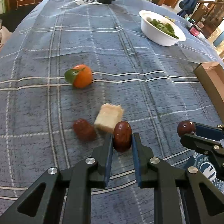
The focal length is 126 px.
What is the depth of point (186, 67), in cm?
30.8
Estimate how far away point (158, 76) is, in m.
0.23
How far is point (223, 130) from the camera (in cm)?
13.2
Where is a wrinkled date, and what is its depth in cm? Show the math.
Location: (84, 129)
Endpoints: (78, 119), (90, 141)
Apparent size = sqrt((90 - 78)^2 + (141 - 119)^2) = 25 px
Physical size: about 3.1 cm
Depth = focal length * physical size / apparent size = 126 * 3.1 / 25 = 15.6 cm
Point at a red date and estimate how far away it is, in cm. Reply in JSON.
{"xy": [122, 139], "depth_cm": 11.4}
